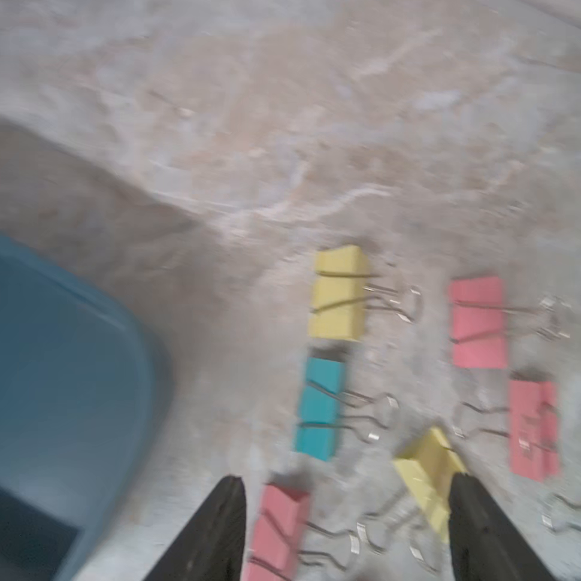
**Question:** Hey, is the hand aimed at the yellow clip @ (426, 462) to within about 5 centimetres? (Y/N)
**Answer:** N

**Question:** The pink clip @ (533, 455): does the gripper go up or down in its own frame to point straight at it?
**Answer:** down

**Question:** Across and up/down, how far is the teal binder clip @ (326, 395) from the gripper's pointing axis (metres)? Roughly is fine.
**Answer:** left 0.01 metres; down 0.08 metres

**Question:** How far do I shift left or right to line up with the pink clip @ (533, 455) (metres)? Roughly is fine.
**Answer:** right 0.11 metres

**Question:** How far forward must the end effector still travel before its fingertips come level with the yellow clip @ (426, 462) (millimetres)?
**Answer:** 93 millimetres

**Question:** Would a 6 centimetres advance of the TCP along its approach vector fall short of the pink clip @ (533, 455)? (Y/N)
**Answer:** Y

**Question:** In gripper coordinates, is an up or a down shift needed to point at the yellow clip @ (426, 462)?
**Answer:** down

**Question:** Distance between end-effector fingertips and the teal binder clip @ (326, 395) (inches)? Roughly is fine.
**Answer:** 5 inches

